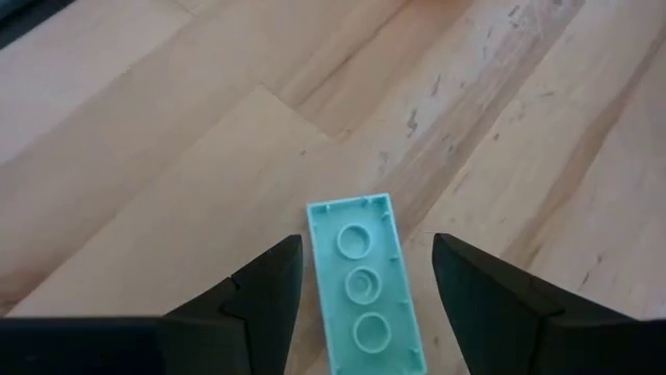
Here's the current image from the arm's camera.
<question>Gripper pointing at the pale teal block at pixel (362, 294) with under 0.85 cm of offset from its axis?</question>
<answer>No.</answer>
